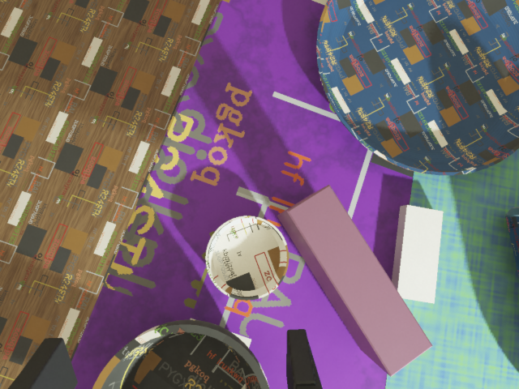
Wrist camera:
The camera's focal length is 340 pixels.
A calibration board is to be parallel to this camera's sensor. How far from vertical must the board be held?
roughly 82°
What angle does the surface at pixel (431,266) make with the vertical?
roughly 90°
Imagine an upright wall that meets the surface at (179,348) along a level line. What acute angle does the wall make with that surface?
roughly 90°
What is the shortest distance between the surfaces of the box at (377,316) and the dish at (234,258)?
roughly 5 mm
